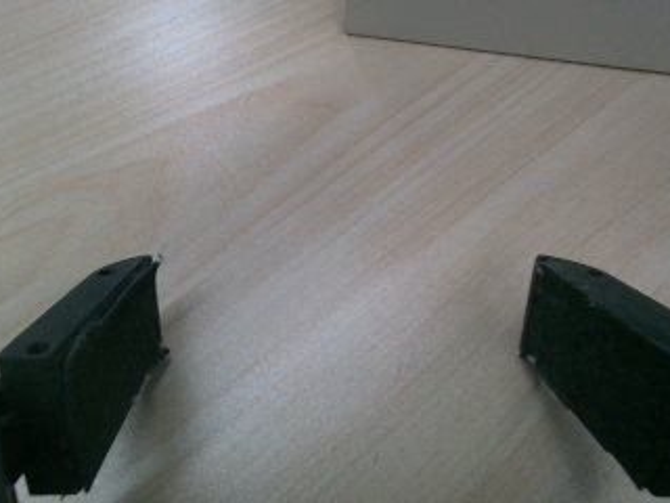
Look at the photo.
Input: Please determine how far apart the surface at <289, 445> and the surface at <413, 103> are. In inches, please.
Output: 4.2 inches.
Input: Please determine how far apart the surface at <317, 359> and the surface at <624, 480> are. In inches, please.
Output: 2.5 inches.
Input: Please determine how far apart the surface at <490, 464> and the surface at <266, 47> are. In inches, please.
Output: 5.5 inches.
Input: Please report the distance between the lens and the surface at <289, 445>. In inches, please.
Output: 3.8 inches.
